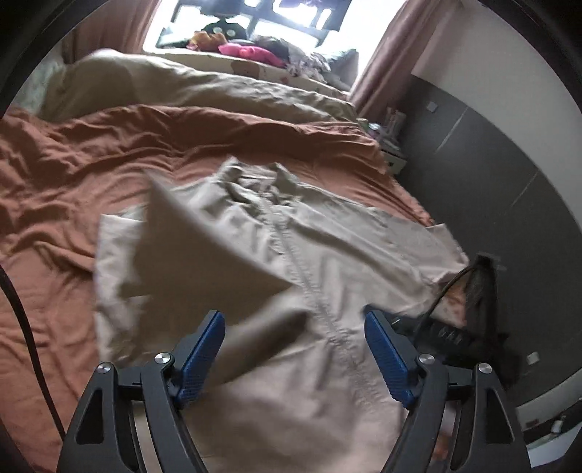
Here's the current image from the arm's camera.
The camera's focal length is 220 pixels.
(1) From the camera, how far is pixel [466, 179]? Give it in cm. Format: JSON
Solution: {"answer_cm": 115.0}
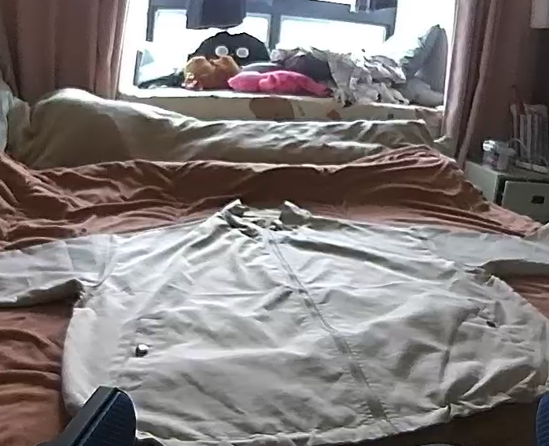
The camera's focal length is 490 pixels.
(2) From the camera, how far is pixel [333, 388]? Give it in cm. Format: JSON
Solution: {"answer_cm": 46.1}
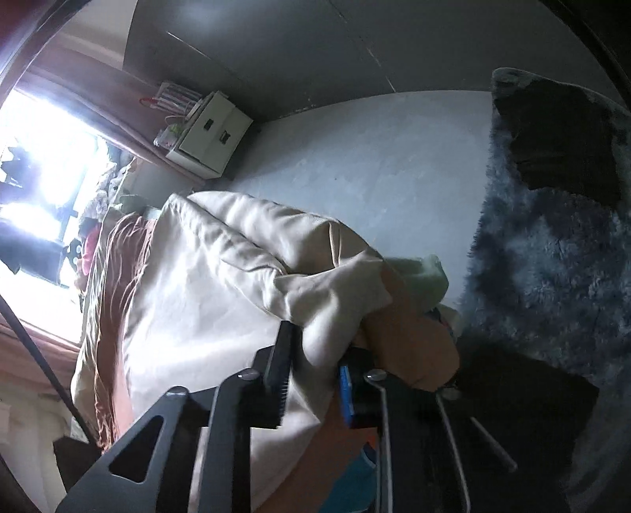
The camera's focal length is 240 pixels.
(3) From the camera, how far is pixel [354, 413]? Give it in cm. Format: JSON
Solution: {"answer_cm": 6.8}
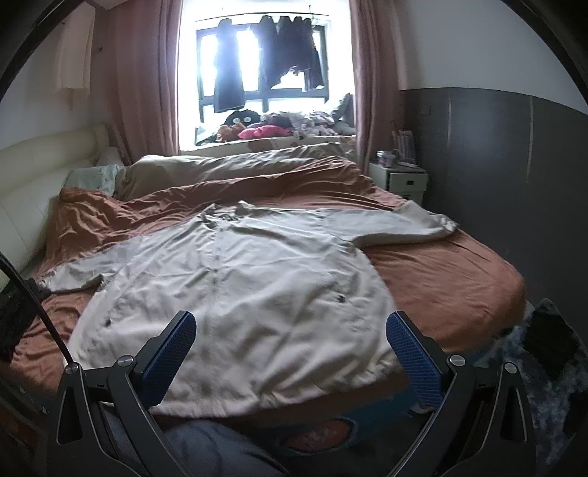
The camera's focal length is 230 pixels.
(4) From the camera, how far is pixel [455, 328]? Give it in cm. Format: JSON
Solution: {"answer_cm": 30.0}
